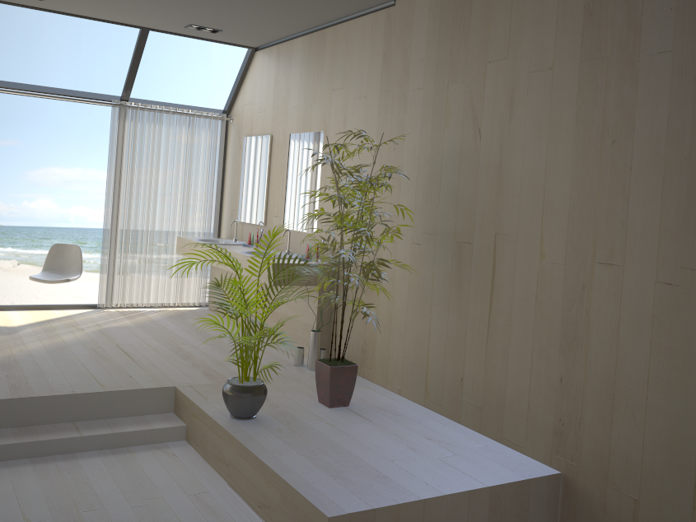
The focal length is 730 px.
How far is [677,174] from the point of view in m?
3.18

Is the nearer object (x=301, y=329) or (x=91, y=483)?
(x=91, y=483)

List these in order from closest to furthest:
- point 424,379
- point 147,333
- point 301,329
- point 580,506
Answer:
point 580,506 < point 424,379 < point 301,329 < point 147,333

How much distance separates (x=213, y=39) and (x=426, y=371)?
4081 mm

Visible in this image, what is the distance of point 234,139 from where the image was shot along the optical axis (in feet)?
25.4

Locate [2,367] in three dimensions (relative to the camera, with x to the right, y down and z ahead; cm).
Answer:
(-232, 71, 502)

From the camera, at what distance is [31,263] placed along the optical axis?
54.5ft

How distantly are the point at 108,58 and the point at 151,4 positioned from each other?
38.9 ft

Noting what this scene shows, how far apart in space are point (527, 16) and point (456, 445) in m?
2.42

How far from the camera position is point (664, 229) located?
324cm

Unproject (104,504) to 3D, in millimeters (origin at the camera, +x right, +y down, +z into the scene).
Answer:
(-1183, 1177, 3678)

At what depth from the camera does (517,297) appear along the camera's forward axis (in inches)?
159

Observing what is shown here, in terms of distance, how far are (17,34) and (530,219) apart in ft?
50.2

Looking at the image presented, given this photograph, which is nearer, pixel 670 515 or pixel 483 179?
pixel 670 515

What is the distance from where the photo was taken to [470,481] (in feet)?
11.7

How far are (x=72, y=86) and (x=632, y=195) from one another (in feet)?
51.2

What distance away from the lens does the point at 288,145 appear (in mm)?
6597

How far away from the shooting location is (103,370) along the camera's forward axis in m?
5.12

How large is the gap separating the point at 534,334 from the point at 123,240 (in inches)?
191

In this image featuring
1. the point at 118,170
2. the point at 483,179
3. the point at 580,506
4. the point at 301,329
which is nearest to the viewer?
the point at 580,506

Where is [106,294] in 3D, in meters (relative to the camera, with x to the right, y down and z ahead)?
(-2.42, 0.33, 7.44)

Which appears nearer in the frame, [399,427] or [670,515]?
[670,515]

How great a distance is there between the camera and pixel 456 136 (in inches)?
178
